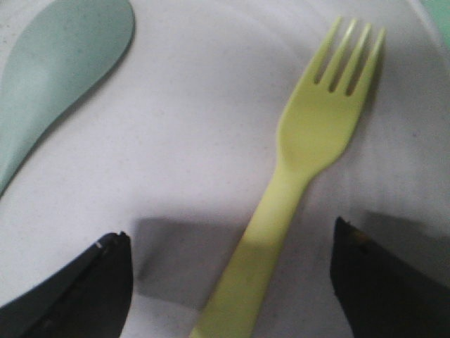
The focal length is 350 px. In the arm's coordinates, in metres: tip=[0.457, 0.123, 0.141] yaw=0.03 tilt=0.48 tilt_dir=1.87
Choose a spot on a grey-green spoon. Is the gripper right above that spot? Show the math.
Grey-green spoon: at (74, 41)
Spot straight below the gripper: (235, 250)
Error right in the picture ≈ -0.056 m
Error up in the picture ≈ 0.079 m
Picture right, in the arm's axes = (cos(yaw), sin(yaw)) = (cos(0.03), sin(0.03)) = (1.000, 0.030)
Picture up, in the arm's axes = (-sin(yaw), cos(yaw)) = (-0.030, 1.000)
Move = error right × picture right + error up × picture up = -0.056 × (1.000, 0.030) + 0.079 × (-0.030, 1.000) = (-0.058, 0.077) m
Goal = tip + move = (0.457, 0.123) + (-0.058, 0.077) = (0.399, 0.200) m
Length of the move = √((-0.058)² + 0.077²) = 0.096 m
Lined up (within 0.02 m)? 0.096 ≥ 0.02, so no
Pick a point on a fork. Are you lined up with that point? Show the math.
Fork: at (320, 114)
Spot straight below the gripper: (235, 250)
Error right in the picture ≈ 0.033 m
Error up in the picture ≈ 0.049 m
Picture right, in the arm's axes = (cos(yaw), sin(yaw)) = (cos(0.03), sin(0.03)) = (1.000, 0.030)
Picture up, in the arm's axes = (-sin(yaw), cos(yaw)) = (-0.030, 1.000)
Move = error right × picture right + error up × picture up = 0.033 × (1.000, 0.030) + 0.049 × (-0.030, 1.000) = (0.032, 0.050) m
Goal = tip + move = (0.457, 0.123) + (0.032, 0.050) = (0.489, 0.173) m
Length of the move = √(0.032² + 0.050²) = 0.059 m
Lined up (within 0.02 m)? 0.059 ≥ 0.02, so no
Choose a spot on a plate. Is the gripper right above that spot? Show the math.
Plate: at (163, 158)
Spot straight below the gripper: (235, 250)
Error right in the picture ≈ -0.029 m
Error up in the picture ≈ 0.036 m
Picture right, in the arm's axes = (cos(yaw), sin(yaw)) = (cos(0.03), sin(0.03)) = (1.000, 0.030)
Picture up, in the arm's axes = (-sin(yaw), cos(yaw)) = (-0.030, 1.000)
Move = error right × picture right + error up × picture up = -0.029 × (1.000, 0.030) + 0.036 × (-0.030, 1.000) = (-0.030, 0.035) m
Goal = tip + move = (0.457, 0.123) + (-0.030, 0.035) = (0.427, 0.158) m
Length of the move = √((-0.030)² + 0.035²) = 0.046 m
Lined up (within 0.02 m)? 0.046 ≥ 0.02, so no
